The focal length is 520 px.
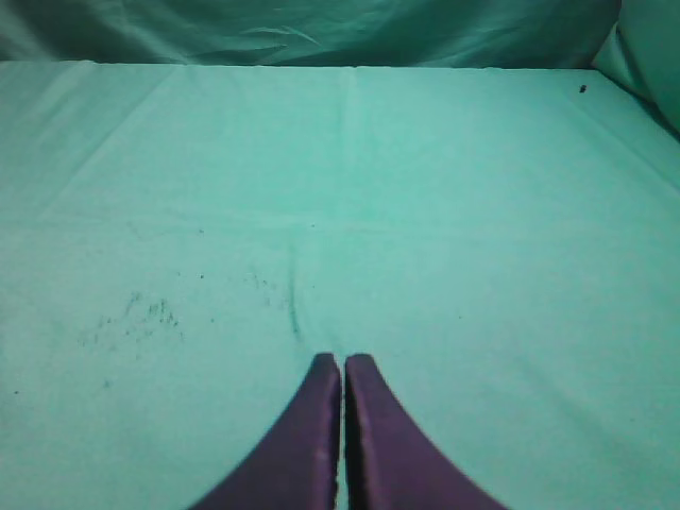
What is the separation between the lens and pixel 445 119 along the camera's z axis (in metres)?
0.553

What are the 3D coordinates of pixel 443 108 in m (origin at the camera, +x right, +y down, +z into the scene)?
(0.111, -0.141, 0.575)

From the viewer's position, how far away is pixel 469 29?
0.670 meters

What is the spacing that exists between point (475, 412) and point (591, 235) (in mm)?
191

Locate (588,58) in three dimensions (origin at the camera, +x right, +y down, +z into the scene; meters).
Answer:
(0.317, -0.230, 0.679)

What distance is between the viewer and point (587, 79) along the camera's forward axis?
2.082 feet

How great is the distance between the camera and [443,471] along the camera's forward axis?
0.236 ft

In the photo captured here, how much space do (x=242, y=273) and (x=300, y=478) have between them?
300mm

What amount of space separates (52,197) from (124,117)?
0.158 metres

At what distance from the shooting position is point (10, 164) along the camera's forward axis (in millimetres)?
493

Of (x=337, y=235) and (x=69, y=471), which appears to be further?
(x=337, y=235)

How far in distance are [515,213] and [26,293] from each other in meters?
0.359

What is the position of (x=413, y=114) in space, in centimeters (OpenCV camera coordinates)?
(7.8, -13.3, 56.7)

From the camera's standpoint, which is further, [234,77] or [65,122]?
[234,77]

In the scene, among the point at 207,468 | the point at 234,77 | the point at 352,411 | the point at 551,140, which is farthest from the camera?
the point at 234,77

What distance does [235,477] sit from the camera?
0.069m

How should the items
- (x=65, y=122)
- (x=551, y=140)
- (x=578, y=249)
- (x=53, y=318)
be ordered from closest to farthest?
1. (x=53, y=318)
2. (x=578, y=249)
3. (x=551, y=140)
4. (x=65, y=122)

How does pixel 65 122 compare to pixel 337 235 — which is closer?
pixel 337 235

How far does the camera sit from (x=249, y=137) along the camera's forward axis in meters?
0.528

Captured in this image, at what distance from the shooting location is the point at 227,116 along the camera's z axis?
1.871ft

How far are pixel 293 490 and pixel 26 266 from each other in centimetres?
37.6

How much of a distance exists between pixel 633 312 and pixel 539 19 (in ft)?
1.514

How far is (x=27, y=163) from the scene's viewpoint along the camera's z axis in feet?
1.621
